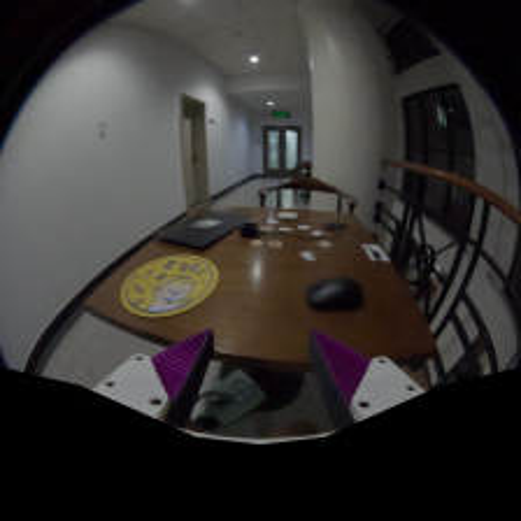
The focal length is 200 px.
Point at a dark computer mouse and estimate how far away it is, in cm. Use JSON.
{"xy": [336, 294], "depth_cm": 32.3}
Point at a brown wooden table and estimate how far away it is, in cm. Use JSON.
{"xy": [257, 280], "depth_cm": 41.0}
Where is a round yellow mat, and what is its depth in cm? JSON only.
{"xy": [168, 284], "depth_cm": 38.8}
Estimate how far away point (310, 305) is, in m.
0.339
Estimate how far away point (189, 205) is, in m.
3.583
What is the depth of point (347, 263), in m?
0.458
